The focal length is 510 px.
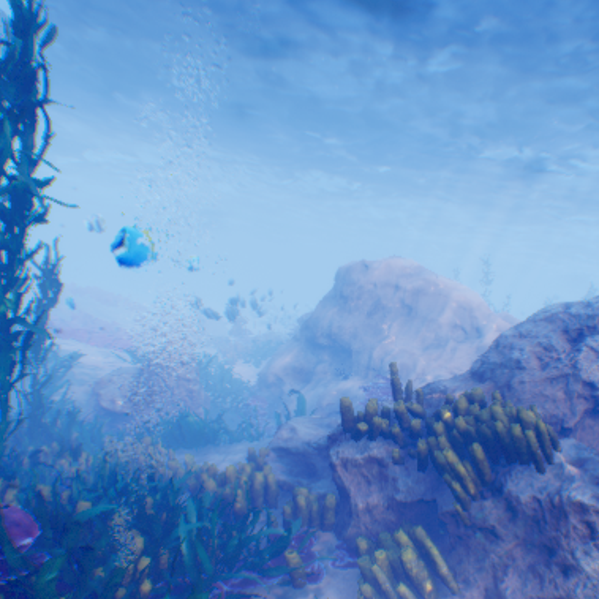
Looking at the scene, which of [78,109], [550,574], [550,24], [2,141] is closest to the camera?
[550,574]

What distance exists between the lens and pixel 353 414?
691 centimetres

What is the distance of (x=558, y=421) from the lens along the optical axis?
6253mm

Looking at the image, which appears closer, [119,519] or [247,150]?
[119,519]

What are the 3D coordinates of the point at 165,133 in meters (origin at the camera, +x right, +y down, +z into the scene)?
(-8.48, -10.73, 36.94)

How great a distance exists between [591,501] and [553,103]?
740 inches

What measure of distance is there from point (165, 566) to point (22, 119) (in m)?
5.44

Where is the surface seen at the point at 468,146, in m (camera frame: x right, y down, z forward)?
(8.79, -7.74, 25.82)

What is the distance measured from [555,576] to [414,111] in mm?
21818

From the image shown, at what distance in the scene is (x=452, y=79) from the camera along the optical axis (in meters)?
19.3

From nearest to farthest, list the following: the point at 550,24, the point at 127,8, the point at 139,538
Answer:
1. the point at 139,538
2. the point at 550,24
3. the point at 127,8

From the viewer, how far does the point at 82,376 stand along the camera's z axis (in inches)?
645

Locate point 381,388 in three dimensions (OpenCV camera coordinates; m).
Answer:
(2.10, 2.24, 12.27)

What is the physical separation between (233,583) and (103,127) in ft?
125

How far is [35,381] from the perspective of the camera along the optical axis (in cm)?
995

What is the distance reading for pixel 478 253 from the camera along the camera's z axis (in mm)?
64397

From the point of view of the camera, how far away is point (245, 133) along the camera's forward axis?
107ft

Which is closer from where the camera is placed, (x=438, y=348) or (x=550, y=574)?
(x=550, y=574)

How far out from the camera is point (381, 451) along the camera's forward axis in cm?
652

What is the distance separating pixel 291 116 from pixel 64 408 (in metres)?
19.4

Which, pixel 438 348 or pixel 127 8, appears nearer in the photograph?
pixel 438 348

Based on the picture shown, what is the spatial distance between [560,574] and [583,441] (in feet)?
8.81

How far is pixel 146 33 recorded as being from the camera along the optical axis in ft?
72.1
